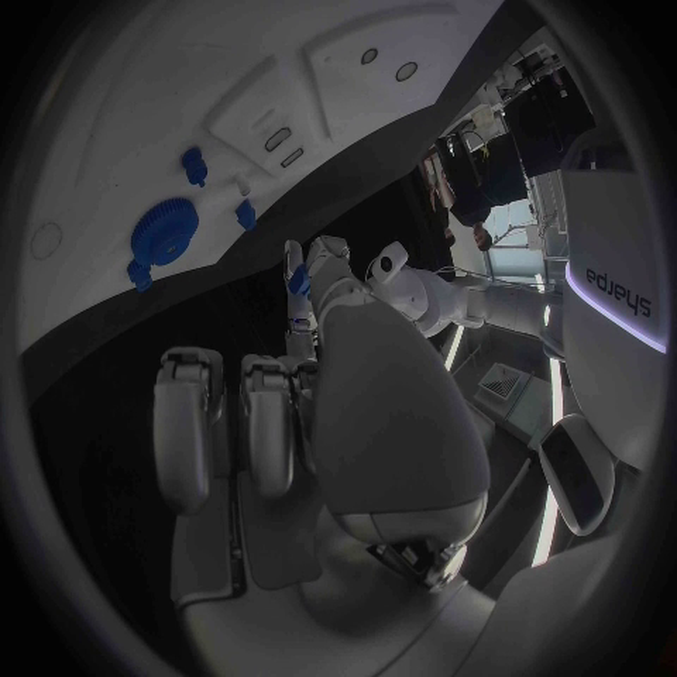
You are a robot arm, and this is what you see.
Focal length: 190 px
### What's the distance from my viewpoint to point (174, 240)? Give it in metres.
approximately 0.11 m

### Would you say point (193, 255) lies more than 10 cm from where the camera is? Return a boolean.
true

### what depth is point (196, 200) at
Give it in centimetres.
approximately 12 cm

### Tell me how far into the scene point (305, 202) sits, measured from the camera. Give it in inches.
approximately 12 in

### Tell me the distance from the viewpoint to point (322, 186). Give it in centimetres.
approximately 28 cm

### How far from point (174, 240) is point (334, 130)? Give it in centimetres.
approximately 16 cm

